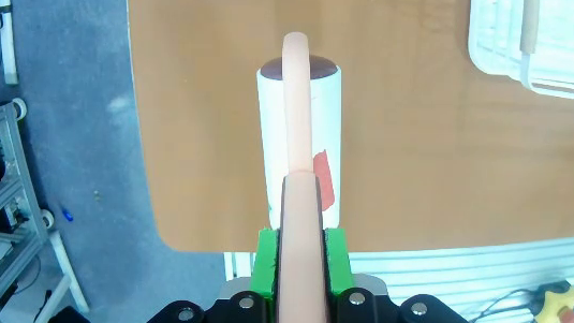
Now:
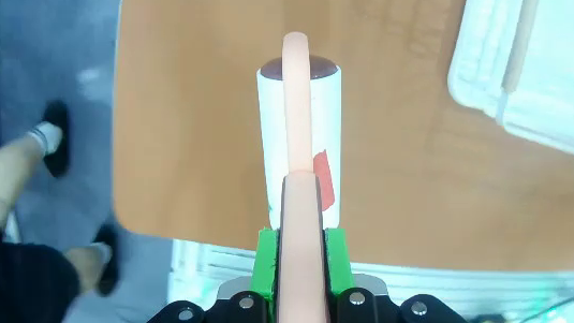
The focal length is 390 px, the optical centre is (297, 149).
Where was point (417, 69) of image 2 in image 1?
[435, 45]
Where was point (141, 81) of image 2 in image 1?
[162, 100]
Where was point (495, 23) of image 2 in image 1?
out of view
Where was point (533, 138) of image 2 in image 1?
[564, 98]
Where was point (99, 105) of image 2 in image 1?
[132, 131]
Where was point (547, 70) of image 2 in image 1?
[566, 25]
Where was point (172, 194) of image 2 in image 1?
[210, 207]
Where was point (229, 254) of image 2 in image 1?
hidden
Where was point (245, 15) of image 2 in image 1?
[253, 19]
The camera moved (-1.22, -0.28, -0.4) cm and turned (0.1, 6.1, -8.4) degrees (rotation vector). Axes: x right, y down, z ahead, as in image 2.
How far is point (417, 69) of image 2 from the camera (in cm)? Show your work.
Same point in image 1: (435, 45)
Lens distortion: too large to triangulate
Depth ≈ 41.6 cm
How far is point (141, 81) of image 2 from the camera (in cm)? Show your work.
Same point in image 1: (162, 100)
Lens distortion: too large to triangulate
Depth ≈ 40.6 cm
